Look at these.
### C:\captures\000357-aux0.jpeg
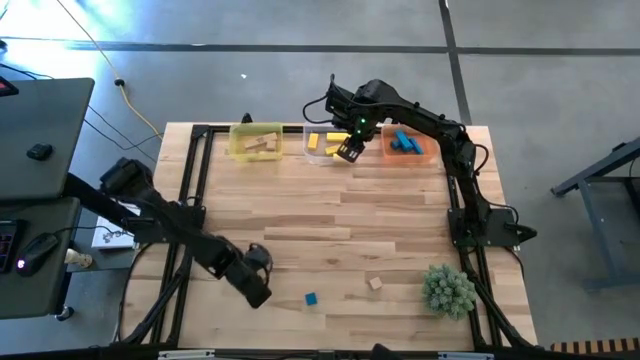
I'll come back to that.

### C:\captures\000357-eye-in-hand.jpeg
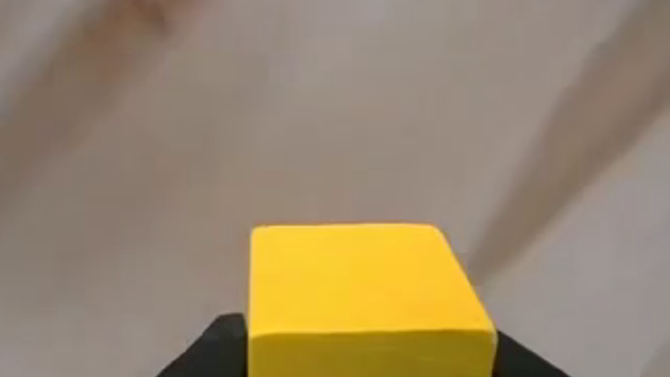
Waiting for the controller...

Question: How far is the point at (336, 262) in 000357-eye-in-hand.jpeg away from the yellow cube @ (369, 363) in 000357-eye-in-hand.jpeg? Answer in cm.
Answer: 2.1 cm

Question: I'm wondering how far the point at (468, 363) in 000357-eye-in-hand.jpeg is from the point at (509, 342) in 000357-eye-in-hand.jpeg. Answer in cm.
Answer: 1.2 cm

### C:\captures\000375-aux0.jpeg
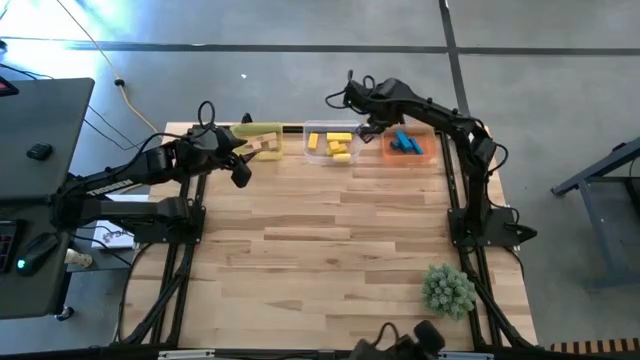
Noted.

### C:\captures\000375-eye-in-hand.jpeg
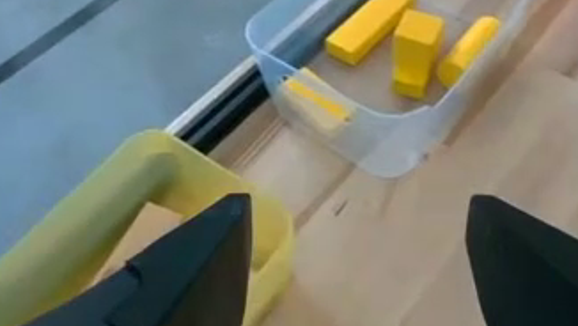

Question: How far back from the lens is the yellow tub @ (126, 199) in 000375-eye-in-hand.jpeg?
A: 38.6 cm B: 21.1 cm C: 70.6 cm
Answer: A

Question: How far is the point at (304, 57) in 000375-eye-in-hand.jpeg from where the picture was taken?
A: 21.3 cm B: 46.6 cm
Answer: B

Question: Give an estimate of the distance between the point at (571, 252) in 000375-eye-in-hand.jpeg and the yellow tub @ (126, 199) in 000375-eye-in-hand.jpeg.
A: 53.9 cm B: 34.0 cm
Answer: B

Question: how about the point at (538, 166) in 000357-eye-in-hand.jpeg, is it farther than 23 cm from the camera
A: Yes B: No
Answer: B

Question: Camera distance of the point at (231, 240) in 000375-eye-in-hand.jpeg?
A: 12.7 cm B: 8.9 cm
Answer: B

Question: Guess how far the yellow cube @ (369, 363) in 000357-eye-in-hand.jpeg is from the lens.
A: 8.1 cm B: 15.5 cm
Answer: A

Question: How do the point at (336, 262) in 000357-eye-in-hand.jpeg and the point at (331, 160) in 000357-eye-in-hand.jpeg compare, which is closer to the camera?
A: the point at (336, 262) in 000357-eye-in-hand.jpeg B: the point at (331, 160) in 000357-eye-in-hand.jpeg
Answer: A

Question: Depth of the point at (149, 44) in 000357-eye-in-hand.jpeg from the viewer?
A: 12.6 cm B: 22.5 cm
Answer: A

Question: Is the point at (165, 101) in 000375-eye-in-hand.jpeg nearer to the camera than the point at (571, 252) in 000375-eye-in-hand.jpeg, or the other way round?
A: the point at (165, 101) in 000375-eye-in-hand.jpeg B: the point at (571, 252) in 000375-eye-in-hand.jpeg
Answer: B

